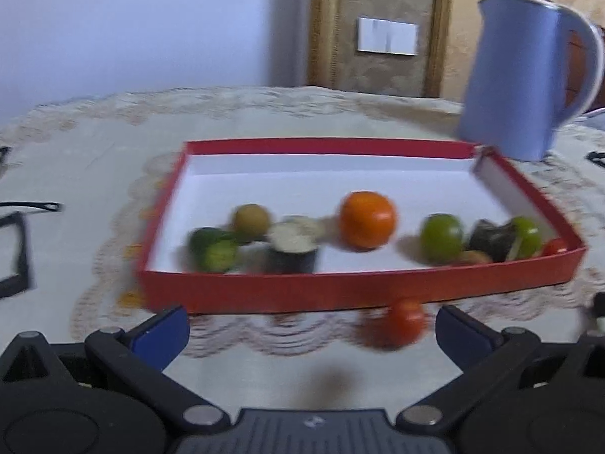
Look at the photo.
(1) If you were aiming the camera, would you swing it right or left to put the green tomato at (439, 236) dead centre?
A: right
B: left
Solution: A
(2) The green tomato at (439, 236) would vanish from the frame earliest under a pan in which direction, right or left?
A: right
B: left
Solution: B
